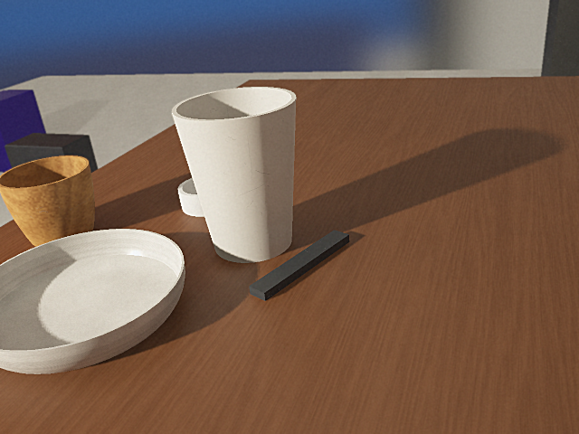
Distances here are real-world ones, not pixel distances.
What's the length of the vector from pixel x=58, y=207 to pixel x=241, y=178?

About 0.16 metres

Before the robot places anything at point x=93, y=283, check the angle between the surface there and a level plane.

About 0 deg

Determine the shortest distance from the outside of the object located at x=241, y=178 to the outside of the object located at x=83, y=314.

About 0.03 metres

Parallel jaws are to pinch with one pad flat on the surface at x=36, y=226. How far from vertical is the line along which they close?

About 78 deg

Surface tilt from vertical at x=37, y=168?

About 2 deg

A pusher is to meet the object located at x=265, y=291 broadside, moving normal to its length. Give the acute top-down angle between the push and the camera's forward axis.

About 48 deg

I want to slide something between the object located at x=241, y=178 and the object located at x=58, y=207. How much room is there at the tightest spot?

About 0.10 metres

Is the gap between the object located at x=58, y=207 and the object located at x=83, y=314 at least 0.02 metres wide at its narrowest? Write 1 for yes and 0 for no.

1

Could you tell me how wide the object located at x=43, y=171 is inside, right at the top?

About 0.06 metres

